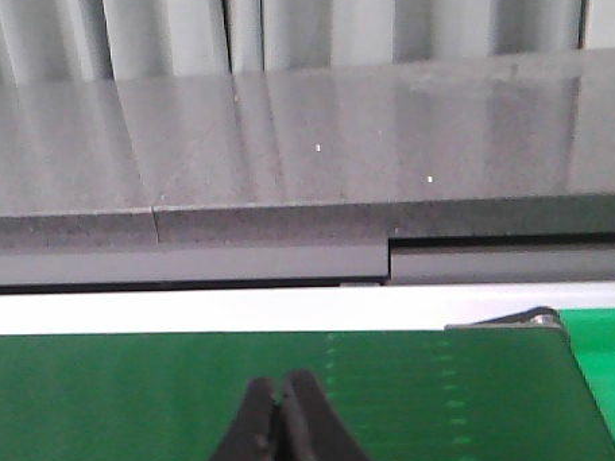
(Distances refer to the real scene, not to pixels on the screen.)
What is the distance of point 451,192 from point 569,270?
13.8 cm

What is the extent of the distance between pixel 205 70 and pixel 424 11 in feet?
1.306

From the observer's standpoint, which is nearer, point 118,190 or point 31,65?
point 118,190

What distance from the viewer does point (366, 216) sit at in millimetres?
613

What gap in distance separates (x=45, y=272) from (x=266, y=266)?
23.2cm

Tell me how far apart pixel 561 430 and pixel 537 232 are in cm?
27.1

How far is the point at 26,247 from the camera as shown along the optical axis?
65.1 cm

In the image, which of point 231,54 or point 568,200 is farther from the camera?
point 231,54

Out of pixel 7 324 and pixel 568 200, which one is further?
pixel 7 324

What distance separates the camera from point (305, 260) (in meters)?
0.651

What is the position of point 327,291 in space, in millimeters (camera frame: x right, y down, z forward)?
(19, 60, 652)

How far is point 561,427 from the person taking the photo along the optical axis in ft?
1.220

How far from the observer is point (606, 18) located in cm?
112.8

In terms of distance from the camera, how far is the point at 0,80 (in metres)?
1.288

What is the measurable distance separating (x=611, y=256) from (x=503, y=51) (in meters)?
0.639

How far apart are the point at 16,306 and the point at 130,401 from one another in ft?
1.012

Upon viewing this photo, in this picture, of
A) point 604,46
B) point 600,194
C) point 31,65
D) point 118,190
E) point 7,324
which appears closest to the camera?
point 600,194

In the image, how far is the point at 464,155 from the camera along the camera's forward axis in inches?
27.63

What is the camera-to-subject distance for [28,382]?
1.434 feet

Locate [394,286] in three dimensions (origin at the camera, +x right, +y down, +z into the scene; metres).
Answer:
(0.085, 0.055, 0.656)

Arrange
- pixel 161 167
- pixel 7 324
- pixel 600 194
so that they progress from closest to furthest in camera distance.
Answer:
1. pixel 600 194
2. pixel 7 324
3. pixel 161 167

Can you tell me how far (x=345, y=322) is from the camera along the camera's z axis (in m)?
0.601

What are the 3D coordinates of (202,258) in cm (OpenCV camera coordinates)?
(-10.4, 2.7, 65.4)
